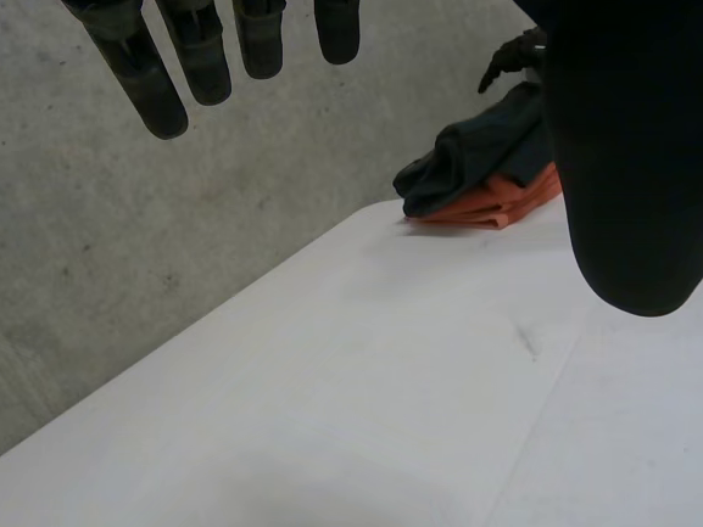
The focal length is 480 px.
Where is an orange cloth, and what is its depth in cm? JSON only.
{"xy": [496, 202], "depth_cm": 58.4}
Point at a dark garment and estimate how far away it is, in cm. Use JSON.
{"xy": [505, 141], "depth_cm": 55.9}
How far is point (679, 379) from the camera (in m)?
0.280
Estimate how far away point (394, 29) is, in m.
1.099
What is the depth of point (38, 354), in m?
0.571
